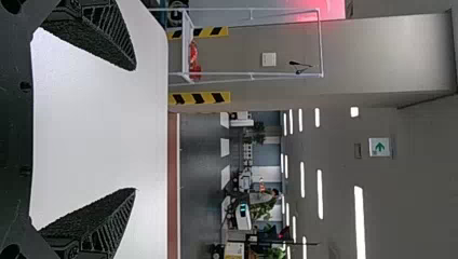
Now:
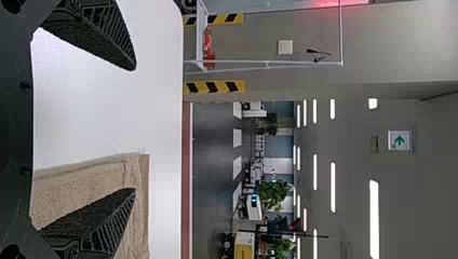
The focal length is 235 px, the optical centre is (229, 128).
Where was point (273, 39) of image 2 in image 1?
[257, 52]
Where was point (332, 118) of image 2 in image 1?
[317, 126]
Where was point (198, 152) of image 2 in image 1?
[185, 163]
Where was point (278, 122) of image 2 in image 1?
[265, 131]
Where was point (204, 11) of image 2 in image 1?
[190, 24]
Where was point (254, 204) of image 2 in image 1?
[243, 213]
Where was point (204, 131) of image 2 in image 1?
[191, 141]
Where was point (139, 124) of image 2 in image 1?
[126, 140]
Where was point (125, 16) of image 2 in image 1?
hidden
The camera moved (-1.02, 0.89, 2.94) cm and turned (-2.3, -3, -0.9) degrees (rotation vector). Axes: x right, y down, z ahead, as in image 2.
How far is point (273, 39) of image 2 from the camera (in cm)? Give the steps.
Same point in image 1: (257, 52)
Lens distortion: small
Corrected for the turn = (257, 52) rotated by (2.3, 3, 0.9) degrees = (271, 41)
Disparity in x = 271 - 273 = -2 px, too small to triangulate
Depth by eye ≈ 207.4 cm
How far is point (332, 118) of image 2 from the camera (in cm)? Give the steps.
Same point in image 1: (317, 126)
Lens distortion: small
Corrected for the turn = (317, 126) rotated by (2.3, 3, 0.9) degrees = (332, 118)
Disparity in x = 332 - 332 = 0 px, too small to triangulate
Depth by eye ≈ 624.3 cm
